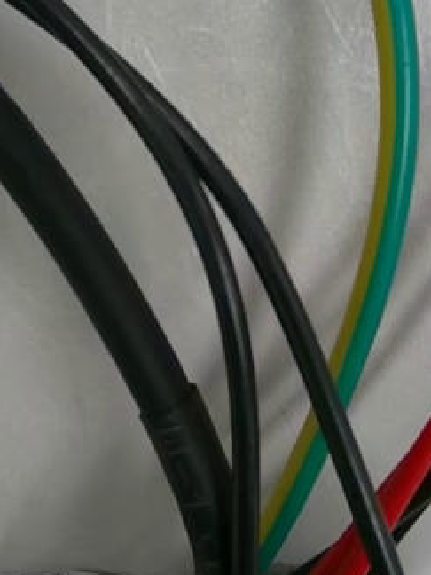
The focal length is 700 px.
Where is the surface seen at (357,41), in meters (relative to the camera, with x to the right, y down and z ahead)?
(0.016, -0.028, 0.080)

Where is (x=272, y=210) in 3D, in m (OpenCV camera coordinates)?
(0.007, -0.009, 0.086)

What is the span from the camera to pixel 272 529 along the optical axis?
0.320 ft

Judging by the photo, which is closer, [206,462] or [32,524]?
[206,462]

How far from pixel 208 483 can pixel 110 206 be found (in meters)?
0.036

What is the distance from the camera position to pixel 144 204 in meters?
0.086

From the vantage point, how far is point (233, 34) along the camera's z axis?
7.8 centimetres

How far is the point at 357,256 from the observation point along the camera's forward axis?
8.9 centimetres

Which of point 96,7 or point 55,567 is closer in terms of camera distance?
point 96,7

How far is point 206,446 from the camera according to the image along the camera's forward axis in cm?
7.2

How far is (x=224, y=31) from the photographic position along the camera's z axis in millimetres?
78

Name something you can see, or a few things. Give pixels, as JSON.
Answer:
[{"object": "green-and-yellow wire", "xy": [383, 71]}]

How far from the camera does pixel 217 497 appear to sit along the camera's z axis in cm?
7.3

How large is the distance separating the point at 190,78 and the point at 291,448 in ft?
0.174

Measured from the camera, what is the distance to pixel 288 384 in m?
0.097

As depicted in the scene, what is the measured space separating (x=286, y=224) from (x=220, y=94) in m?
0.018

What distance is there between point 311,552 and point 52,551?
0.039 meters
